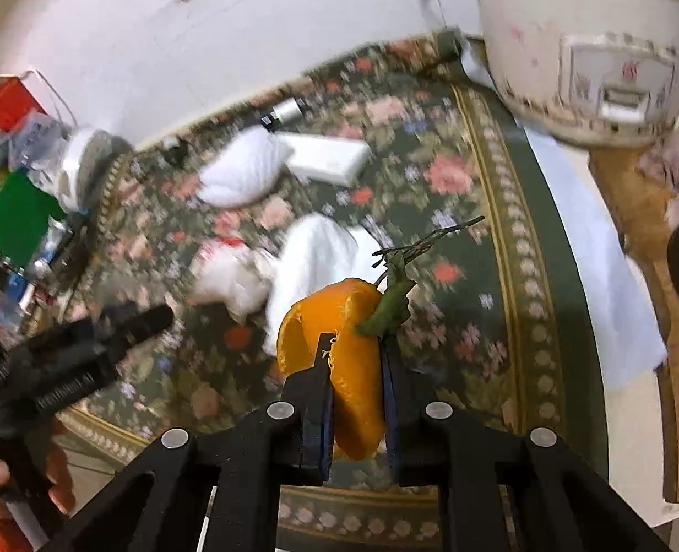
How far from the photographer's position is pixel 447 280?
248 millimetres

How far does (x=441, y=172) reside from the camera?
306 millimetres

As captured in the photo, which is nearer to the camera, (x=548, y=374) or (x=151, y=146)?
(x=548, y=374)

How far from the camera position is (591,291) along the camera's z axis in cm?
19.4

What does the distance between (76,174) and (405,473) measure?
698 mm

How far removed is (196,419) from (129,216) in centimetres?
44.0

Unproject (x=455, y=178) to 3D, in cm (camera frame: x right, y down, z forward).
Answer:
(10.9, -9.1, 29.5)

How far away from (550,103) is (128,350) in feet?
1.21

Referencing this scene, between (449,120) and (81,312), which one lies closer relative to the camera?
(449,120)

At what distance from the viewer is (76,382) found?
0.386 ft

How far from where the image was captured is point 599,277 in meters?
0.19

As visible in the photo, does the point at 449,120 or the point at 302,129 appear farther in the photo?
the point at 302,129

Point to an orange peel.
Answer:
(346, 339)

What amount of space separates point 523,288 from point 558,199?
9.5 cm

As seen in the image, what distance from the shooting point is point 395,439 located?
0.226 feet

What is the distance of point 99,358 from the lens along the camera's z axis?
129 mm

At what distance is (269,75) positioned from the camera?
0.47 meters

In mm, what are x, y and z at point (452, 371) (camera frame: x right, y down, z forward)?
(76, 65, 213)
